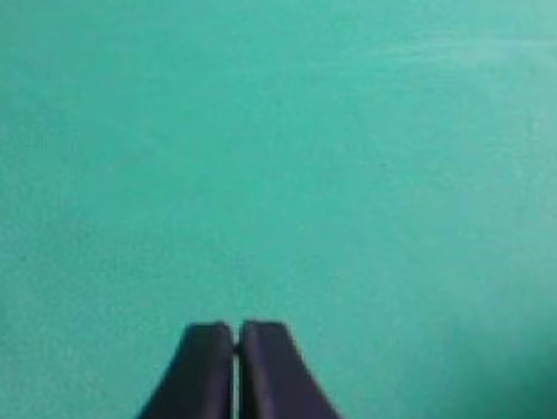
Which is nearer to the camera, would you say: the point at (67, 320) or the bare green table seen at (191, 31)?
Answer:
That would be the point at (67, 320).
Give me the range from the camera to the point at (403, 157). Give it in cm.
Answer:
34.2 cm, roughly.
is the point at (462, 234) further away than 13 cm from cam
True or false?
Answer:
true
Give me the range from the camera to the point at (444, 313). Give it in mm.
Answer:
The point at (444, 313) sits about 291 mm away.
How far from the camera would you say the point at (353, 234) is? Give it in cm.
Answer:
31.5 cm.
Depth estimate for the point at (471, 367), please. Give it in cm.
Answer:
Around 27.7 cm.
